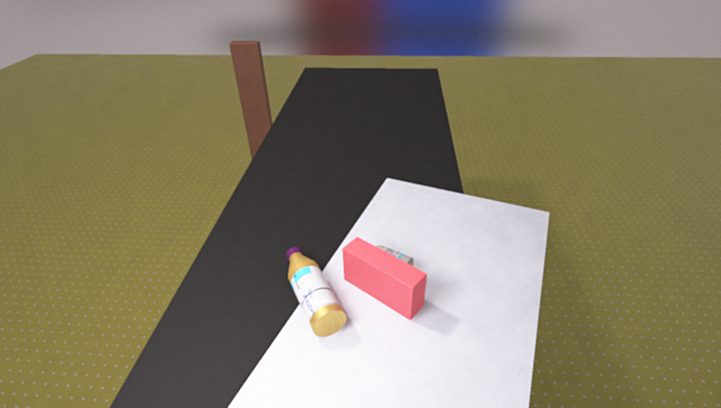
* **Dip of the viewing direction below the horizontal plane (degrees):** 36°
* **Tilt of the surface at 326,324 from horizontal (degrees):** 90°
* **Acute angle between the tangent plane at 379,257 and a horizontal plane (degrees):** 0°
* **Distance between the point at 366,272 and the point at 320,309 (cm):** 10.9 cm
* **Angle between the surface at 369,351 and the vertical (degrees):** 90°
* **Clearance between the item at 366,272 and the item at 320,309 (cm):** 4.0 cm
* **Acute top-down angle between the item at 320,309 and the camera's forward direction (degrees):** 25°
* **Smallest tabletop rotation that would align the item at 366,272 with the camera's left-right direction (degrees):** 40°
